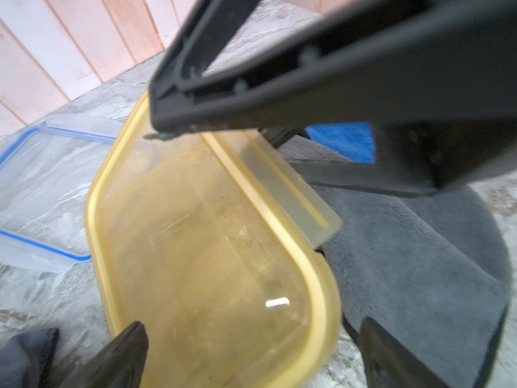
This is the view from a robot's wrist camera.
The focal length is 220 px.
By how much should the gripper move forward to bring its tips level with the blue-rimmed lid (inches)? Answer in a sentence.
It's 7.2 inches.
Is the blue-rimmed lid to the gripper's left or to its right? Tell me briefly.
Left, judging by the image.
